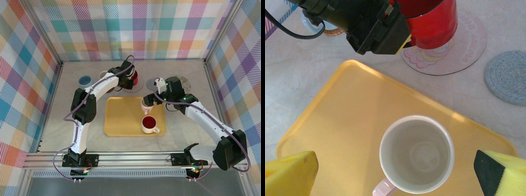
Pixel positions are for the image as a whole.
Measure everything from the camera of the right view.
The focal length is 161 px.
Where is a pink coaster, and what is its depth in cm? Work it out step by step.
Pixel: (456, 49)
Edges: (418, 70), (483, 24)
Size in pixels = sqrt((483 - 418)^2 + (70 - 24)^2) = 80 px
Real size ≈ 16.7 cm
Depth = focal length * real size / size in pixels = 161 * 16.7 / 80 = 33.6 cm
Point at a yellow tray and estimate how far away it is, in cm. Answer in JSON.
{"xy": [346, 114], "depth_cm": 33.5}
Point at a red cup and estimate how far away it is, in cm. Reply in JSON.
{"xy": [432, 20], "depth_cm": 21.0}
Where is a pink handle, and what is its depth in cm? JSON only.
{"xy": [384, 187], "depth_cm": 18.0}
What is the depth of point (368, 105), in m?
0.329
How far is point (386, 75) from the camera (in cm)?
33.2
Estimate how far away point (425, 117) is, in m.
0.184
